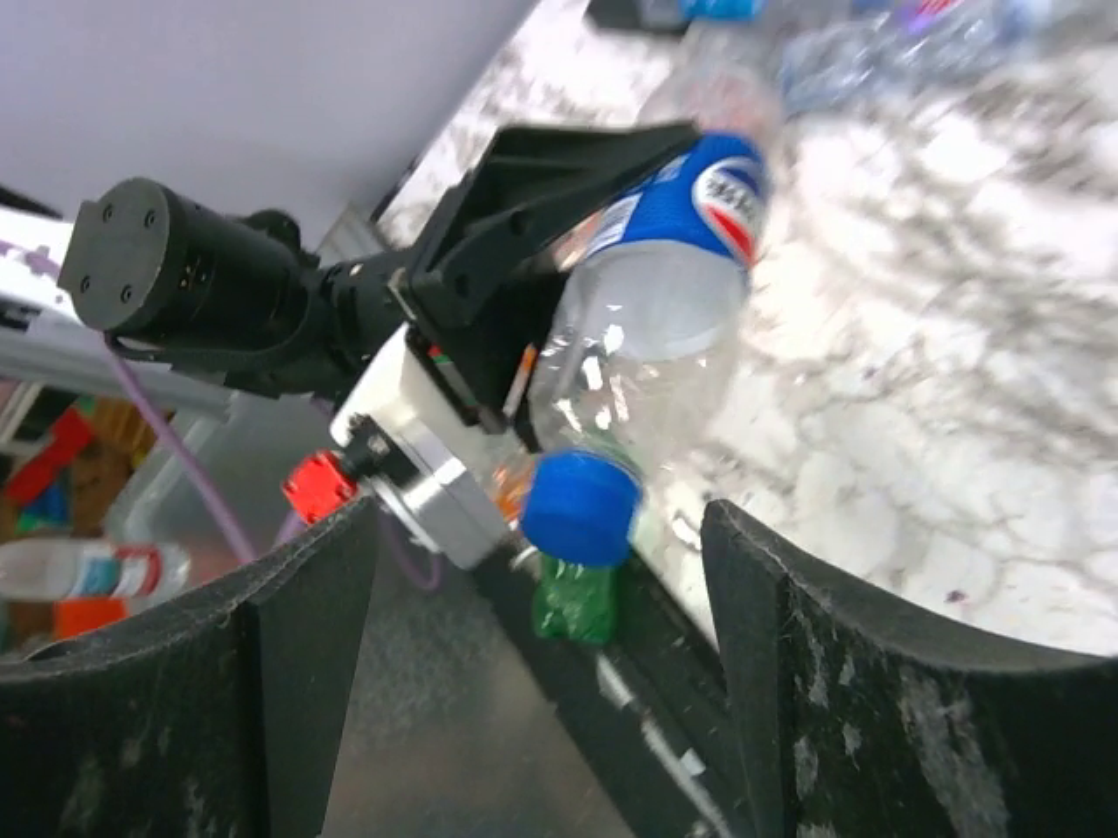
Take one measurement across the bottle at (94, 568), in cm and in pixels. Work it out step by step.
Real size ≈ 6.2 cm
Opposite edges: (94, 595), (95, 539)
Size in the image = √((95 − 94)² + (595 − 539)²) = 56 px
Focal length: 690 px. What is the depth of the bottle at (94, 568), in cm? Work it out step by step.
Distance = focal length × real size ÷ size in the image = 690 × 6.2 ÷ 56 = 76.4 cm
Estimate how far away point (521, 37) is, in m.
0.706
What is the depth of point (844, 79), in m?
0.511
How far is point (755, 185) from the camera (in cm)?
25.4
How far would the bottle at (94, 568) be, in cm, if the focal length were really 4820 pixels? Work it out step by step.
Distance = focal length × real size ÷ size in the image = 4820 × 6.2 ÷ 56 = 533.6 cm
